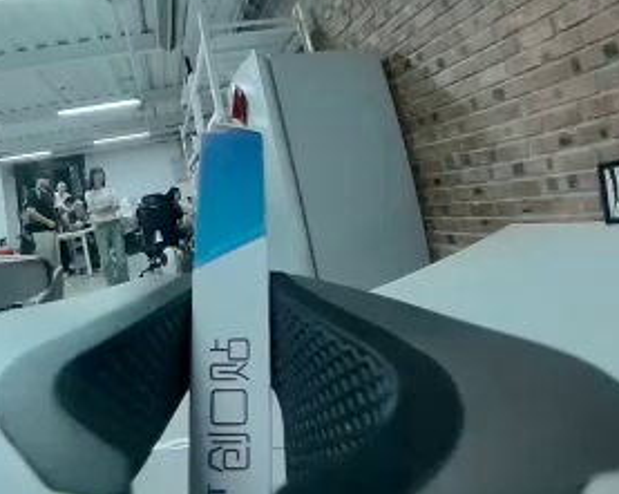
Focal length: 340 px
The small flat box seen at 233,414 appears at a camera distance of 0.3 feet.
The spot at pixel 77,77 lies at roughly 9.5 feet from the camera.
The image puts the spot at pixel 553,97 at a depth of 2.6 feet.
